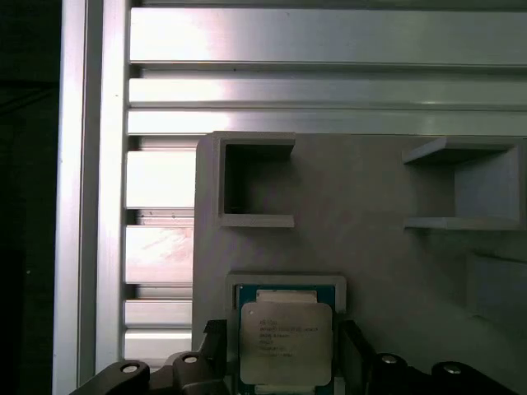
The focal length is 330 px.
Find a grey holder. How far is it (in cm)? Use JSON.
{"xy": [489, 172], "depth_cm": 14.3}
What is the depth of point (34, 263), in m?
0.992
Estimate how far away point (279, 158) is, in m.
0.163
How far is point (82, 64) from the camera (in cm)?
17.6
